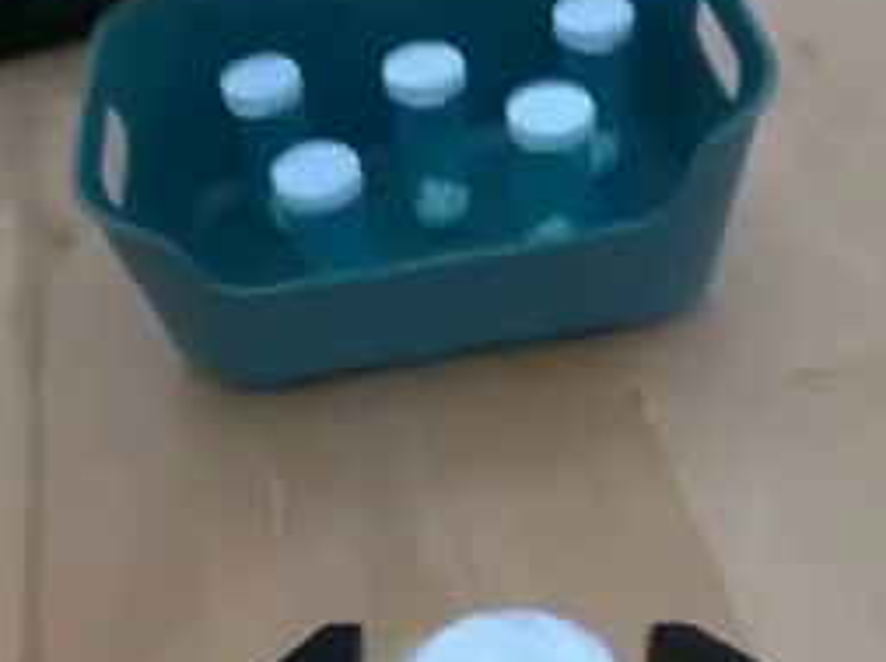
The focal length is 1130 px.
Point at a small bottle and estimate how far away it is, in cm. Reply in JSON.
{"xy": [425, 68], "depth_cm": 36.5}
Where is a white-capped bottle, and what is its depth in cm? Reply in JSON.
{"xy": [593, 15], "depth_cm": 37.2}
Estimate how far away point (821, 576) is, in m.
0.298
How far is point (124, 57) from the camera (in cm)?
38.1
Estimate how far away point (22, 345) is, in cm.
40.6
